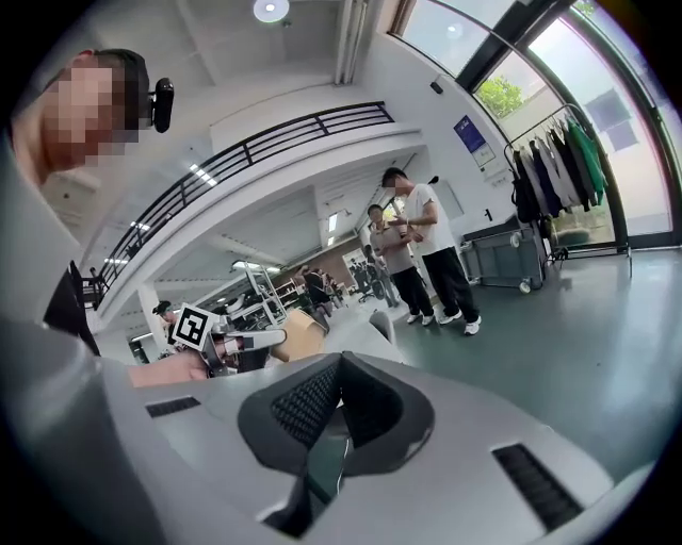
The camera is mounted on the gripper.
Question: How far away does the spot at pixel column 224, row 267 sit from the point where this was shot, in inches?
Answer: 154.9 in

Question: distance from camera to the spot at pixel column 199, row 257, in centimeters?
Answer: 273.9 cm

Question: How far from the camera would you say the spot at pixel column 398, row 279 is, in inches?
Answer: 75.0 in

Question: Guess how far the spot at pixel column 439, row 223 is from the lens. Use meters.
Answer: 1.236 m

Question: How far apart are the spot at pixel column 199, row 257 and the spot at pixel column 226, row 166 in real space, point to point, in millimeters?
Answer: 1931 mm

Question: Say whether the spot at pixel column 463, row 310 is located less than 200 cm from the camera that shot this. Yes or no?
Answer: yes

